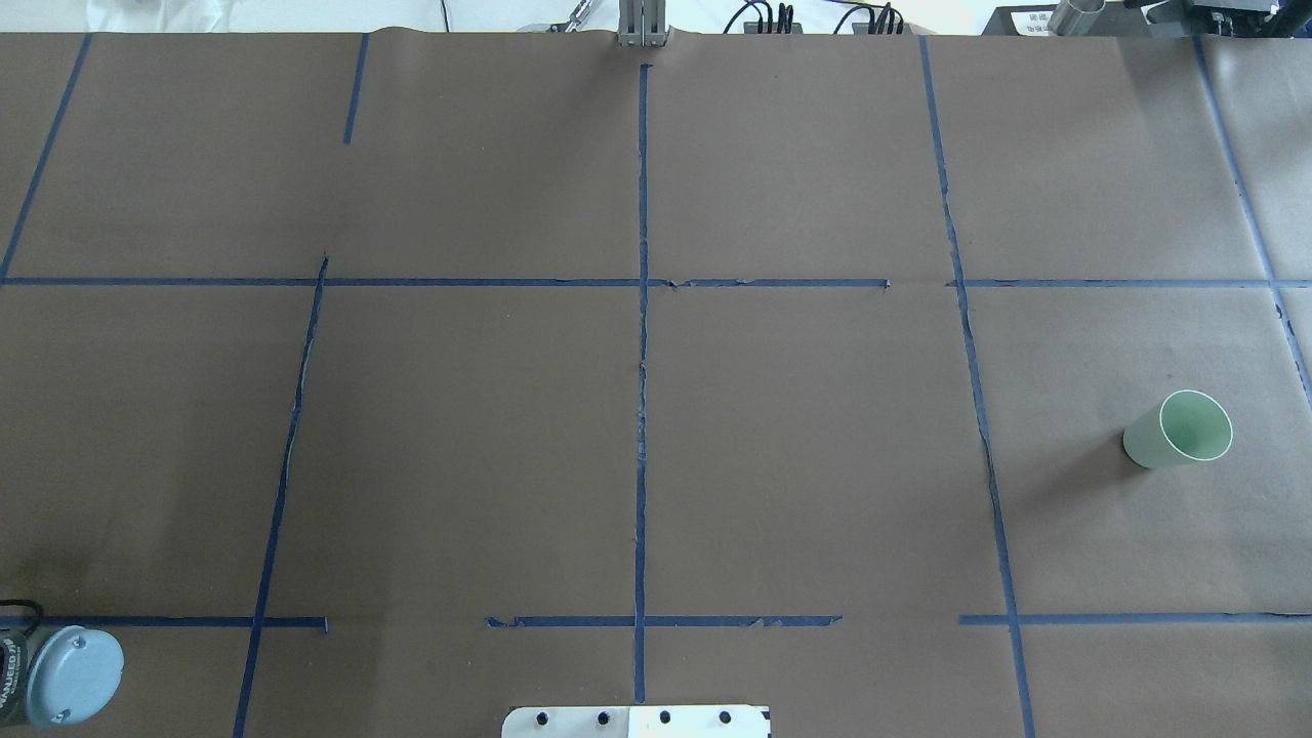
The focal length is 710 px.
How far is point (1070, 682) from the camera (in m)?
0.739
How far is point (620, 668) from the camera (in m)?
0.738
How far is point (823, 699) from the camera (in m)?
0.733
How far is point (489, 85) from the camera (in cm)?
100.9
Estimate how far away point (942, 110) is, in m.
0.992
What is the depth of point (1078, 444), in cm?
82.7
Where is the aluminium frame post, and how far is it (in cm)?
(642, 23), 99.0 cm
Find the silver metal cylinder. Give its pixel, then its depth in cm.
(1069, 17), 107.7 cm
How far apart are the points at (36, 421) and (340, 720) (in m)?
0.508
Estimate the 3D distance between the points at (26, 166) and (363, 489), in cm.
66.2
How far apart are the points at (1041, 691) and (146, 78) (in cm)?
137.7
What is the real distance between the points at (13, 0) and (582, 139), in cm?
103.8
